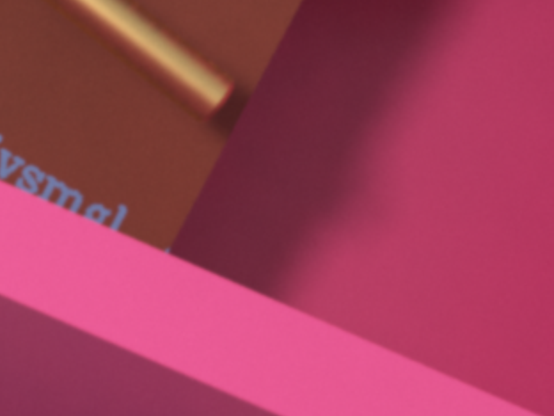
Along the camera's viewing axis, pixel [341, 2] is 22.0 inches out.
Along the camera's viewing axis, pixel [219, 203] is 21.4 inches out.
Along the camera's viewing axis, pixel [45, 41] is 17.6 inches out.
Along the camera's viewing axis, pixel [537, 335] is 21.6 inches out.
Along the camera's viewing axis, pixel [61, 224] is 12.3 inches out.
